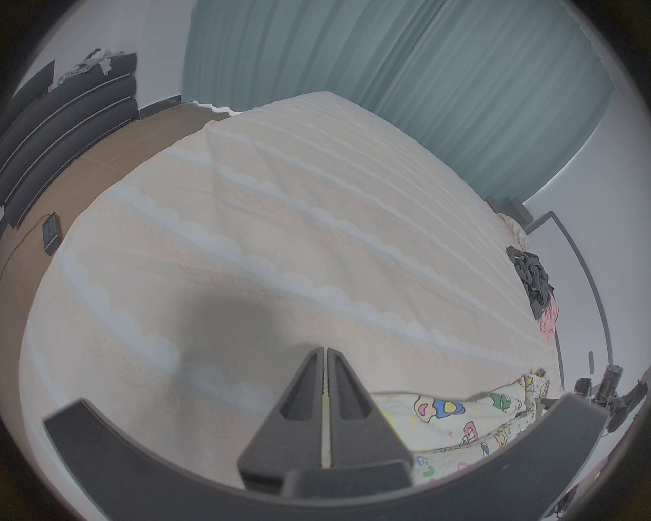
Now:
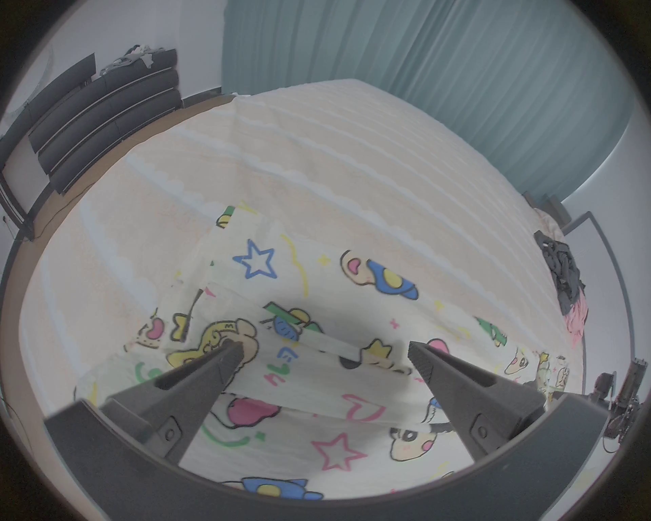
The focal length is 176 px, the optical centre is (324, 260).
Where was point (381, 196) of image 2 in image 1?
[415, 294]
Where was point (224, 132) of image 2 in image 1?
[202, 206]
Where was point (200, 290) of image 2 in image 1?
moved
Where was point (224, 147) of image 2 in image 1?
[212, 246]
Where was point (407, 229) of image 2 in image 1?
[440, 328]
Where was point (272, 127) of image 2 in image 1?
[270, 191]
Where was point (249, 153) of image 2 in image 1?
[255, 258]
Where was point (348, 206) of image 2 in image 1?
[395, 326]
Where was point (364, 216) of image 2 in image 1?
[410, 333]
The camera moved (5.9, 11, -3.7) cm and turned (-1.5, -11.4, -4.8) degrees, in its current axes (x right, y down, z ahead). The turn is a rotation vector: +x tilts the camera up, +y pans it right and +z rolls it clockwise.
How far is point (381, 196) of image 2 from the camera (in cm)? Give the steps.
Same point in image 1: (415, 294)
Lens distortion: too large to triangulate
Depth by eye ≈ 18.3 cm
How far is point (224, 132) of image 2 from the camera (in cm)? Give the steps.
Same point in image 1: (202, 206)
Lens distortion: too large to triangulate
Depth by eye ≈ 17.8 cm
